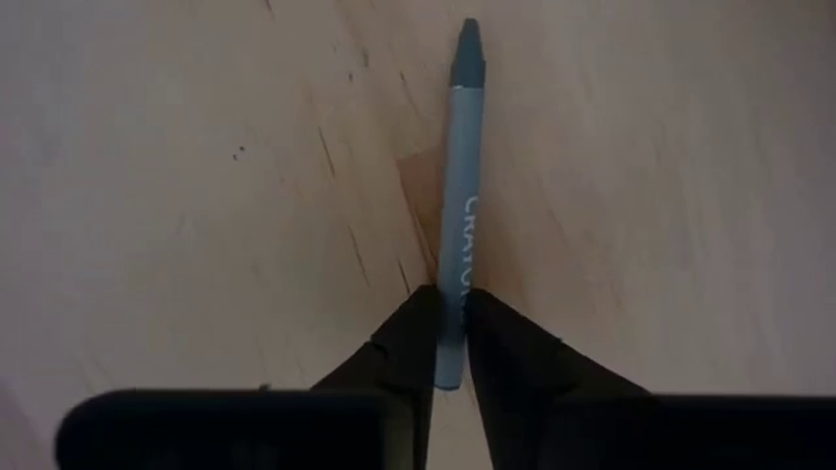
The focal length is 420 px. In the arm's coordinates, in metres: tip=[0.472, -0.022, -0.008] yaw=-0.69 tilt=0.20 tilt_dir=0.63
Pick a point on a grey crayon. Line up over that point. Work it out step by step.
Grey crayon: at (460, 208)
Spot straight below the gripper: (458, 310)
Offset right in the image ≈ -0.002 m
Offset up in the image ≈ 0.029 m
Image right, in the arm's axes = (cos(yaw), sin(yaw)) = (cos(-0.69), sin(-0.69)) = (0.771, -0.637)
Image up, in the arm's axes = (-sin(yaw), cos(yaw)) = (0.637, 0.771)
Move = offset right · image right + offset up · image up = -0.002 · (0.771, -0.637) + 0.029 · (0.637, 0.771) = (0.017, 0.024) m
Goal = tip + move = (0.472, -0.022) + (0.017, 0.024) = (0.489, 0.002) m
Length of the move = √(0.017² + 0.024²) = 0.029 m
Already lined up (within 0.02 m)? 0.029 ≥ 0.02, so no
